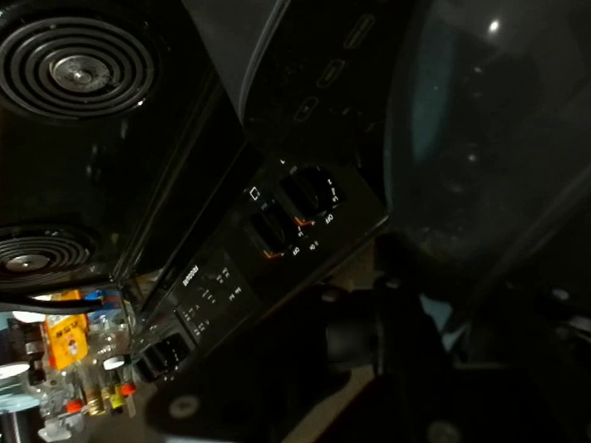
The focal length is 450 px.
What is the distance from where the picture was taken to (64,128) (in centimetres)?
58.0

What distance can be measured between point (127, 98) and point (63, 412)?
0.940 m

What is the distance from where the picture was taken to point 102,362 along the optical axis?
3.472ft

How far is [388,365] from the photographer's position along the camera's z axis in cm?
8.8

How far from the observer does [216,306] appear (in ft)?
2.264

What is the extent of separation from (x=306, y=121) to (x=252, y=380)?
24.6 cm

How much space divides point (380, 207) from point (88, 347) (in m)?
0.887

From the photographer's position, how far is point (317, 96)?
294 millimetres

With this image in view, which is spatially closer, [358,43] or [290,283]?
[358,43]

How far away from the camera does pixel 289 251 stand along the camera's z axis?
0.532 m

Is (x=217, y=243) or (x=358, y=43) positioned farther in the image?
(x=217, y=243)

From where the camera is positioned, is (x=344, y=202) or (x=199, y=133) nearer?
(x=344, y=202)

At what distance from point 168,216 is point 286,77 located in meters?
0.606

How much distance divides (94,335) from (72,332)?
1.85 inches

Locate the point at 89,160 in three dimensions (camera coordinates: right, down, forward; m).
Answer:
(-0.283, -0.084, 0.654)

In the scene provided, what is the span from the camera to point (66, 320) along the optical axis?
3.539 feet

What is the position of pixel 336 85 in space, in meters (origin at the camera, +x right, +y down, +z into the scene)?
(0.027, -0.088, 0.289)

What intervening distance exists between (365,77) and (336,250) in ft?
0.741

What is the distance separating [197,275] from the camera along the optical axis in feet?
2.283

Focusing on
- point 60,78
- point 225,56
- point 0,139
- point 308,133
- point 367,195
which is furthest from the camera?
point 0,139

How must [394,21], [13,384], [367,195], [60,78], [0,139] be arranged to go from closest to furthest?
[394,21], [367,195], [60,78], [0,139], [13,384]

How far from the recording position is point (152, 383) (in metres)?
0.901

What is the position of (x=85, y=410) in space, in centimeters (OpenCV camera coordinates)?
(-48.4, 43.9, 109.3)
